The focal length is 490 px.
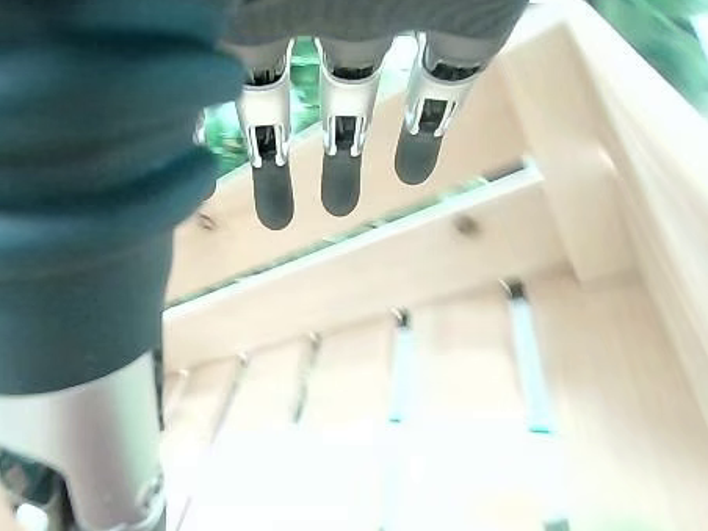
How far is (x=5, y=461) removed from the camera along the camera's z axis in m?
0.07

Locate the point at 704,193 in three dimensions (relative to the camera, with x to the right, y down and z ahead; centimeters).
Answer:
(6.9, -1.4, 11.3)

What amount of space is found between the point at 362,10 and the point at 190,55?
36 mm

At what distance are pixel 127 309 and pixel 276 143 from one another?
10.9cm

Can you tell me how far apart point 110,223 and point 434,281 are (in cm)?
26.9

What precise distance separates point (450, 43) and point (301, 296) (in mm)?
248

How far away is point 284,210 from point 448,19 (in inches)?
4.47

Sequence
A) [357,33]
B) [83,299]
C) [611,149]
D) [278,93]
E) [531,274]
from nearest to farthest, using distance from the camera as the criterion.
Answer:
[83,299] → [357,33] → [278,93] → [611,149] → [531,274]

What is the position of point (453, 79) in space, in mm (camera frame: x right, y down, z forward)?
(24, -47, 137)

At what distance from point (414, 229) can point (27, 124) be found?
0.26 meters

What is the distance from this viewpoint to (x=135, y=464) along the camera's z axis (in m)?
0.07

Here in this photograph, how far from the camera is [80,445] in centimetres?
6.7

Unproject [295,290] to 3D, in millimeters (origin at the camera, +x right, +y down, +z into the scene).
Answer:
(-40, 17, 338)

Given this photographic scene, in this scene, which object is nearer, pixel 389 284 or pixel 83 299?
pixel 83 299

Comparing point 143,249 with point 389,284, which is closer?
point 143,249

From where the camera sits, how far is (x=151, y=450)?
0.08m

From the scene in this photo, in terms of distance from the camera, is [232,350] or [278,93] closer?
[278,93]

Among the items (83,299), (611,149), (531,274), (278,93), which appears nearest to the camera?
(83,299)

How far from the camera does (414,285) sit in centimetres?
31.5

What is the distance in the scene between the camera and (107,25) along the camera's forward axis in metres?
0.04

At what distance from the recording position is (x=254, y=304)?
1.160 feet

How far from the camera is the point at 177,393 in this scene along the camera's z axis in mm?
394

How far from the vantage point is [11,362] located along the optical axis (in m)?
0.06
